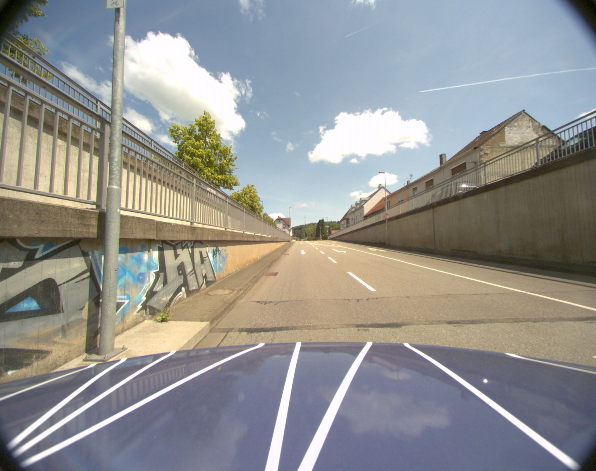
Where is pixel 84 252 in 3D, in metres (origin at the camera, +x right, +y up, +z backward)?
(-2.54, -0.18, -2.48)

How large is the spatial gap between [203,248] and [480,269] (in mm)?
10543

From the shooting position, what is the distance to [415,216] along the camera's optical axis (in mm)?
18013

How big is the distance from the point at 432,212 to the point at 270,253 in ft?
43.0

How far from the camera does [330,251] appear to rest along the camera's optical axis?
68.6 feet

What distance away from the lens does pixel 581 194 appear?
291 inches

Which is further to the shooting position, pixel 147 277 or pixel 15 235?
pixel 147 277

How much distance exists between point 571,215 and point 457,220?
559 cm

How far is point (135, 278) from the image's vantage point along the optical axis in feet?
11.1

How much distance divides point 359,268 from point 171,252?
8.05 metres

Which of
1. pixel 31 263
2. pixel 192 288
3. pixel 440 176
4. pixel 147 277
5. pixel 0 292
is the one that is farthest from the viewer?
pixel 440 176

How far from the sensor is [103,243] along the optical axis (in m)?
2.44

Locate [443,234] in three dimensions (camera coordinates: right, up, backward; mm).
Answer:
(10036, 253, -14574)

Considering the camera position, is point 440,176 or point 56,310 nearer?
point 56,310

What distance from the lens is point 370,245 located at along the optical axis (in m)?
26.7

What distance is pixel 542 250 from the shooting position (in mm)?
8599

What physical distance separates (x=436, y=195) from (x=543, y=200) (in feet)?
23.2

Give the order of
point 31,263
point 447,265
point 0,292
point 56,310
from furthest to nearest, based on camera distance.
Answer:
point 447,265 → point 56,310 → point 31,263 → point 0,292

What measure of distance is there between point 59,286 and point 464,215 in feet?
54.1

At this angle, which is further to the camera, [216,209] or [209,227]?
[216,209]

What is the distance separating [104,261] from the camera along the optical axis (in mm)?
2827

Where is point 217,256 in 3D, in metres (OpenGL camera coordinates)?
(-2.61, -0.60, -6.69)

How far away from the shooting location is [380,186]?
53920 millimetres
